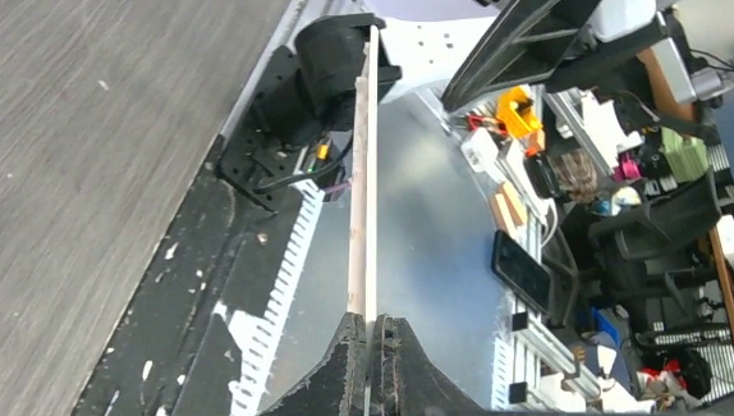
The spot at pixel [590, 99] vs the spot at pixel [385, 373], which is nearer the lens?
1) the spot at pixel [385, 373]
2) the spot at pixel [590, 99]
1
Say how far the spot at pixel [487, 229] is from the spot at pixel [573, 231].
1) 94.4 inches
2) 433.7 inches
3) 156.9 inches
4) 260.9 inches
1
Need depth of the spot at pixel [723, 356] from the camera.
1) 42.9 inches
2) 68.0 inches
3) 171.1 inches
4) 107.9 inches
4
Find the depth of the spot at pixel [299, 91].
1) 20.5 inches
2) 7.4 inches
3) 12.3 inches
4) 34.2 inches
1
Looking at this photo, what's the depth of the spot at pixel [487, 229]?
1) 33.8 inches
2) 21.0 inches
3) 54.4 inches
1
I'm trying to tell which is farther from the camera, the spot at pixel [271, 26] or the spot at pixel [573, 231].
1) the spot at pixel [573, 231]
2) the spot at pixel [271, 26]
1
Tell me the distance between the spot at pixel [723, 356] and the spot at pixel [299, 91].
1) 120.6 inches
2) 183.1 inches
1
